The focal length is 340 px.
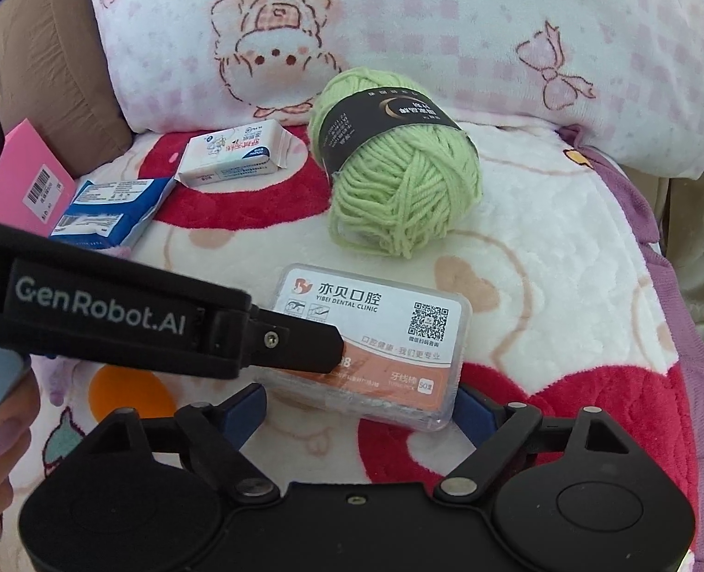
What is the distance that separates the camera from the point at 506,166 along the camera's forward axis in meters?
0.21

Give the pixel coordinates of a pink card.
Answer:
[26,183]

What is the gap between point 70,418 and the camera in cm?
15.2

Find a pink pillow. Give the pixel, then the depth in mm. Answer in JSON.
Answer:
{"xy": [405, 49], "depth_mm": 207}

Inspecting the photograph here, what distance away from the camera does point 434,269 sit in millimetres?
176

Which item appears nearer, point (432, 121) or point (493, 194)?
point (432, 121)

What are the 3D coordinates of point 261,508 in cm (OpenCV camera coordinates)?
(-1.6, 3.8, 4.8)

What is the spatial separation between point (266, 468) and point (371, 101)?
180mm

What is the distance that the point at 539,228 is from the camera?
7.06 inches

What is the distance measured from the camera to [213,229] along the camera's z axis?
211mm

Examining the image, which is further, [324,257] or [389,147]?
[324,257]

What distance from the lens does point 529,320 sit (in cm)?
15.3

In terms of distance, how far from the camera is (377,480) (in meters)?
0.13

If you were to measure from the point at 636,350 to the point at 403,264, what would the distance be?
5.36 inches

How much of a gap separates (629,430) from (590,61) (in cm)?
25.5

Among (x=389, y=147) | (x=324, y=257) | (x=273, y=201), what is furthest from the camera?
(x=273, y=201)

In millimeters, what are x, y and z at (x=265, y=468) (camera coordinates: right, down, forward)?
(-39, 80, 133)

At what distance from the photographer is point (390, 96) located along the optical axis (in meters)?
0.16

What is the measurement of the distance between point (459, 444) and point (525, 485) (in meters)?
0.09
